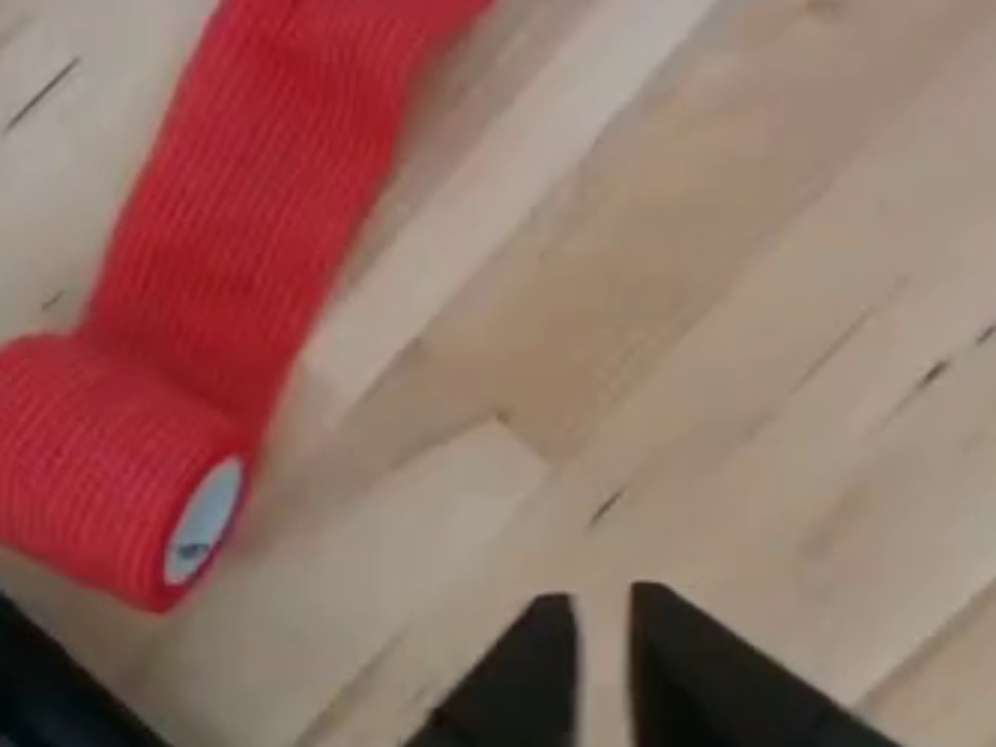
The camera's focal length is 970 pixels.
Operator: Give me the fingertip distance to the small roll near 79,473.
Robot: 122 millimetres
